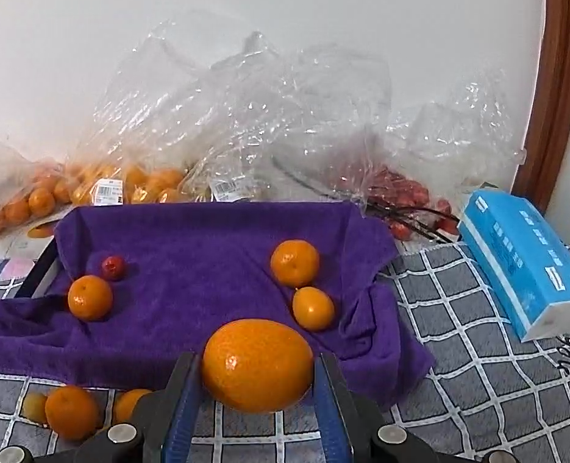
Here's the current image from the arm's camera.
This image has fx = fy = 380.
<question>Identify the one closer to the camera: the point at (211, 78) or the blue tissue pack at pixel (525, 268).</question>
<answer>Pretty sure it's the blue tissue pack at pixel (525, 268).</answer>
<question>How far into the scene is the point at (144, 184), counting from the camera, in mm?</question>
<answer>Roughly 438 mm.</answer>
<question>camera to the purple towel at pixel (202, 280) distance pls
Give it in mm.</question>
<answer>Depth: 342 mm.</answer>
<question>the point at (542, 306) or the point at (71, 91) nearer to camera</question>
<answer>Looks like the point at (542, 306).</answer>
